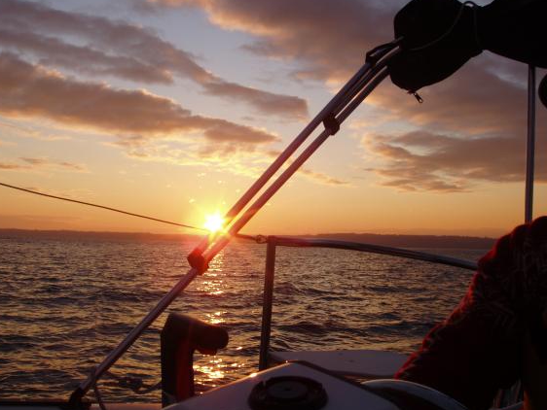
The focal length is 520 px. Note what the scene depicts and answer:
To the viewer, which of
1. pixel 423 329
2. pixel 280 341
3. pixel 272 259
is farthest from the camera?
pixel 423 329

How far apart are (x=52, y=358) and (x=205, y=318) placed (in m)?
7.25

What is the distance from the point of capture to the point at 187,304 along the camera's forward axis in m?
20.8

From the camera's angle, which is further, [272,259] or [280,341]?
[280,341]

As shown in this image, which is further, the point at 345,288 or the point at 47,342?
the point at 345,288

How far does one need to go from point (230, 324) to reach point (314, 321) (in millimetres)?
2394

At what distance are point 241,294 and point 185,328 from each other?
24.3 m

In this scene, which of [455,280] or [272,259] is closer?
[272,259]

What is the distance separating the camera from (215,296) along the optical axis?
24620 mm

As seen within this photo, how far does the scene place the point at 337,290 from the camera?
1016 inches

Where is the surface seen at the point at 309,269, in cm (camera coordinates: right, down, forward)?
(301, 548, 4388)

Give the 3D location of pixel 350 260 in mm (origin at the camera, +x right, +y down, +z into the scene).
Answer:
(9960, 7205, 66658)

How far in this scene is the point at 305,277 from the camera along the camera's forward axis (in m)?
34.3

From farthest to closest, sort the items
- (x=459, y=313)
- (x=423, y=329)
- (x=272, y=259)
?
(x=423, y=329), (x=272, y=259), (x=459, y=313)

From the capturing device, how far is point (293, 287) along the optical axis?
25976mm

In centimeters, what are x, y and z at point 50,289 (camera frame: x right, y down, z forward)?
(-1025, 387, 2391)

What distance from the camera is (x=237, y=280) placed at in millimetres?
35712

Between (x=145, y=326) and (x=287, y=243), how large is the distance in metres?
0.79

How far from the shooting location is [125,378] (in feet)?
9.45

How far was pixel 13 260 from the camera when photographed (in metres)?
46.7

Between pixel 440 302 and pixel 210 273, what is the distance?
27959 mm

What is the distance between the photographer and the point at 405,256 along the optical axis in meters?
2.61

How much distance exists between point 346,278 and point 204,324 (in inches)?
1324
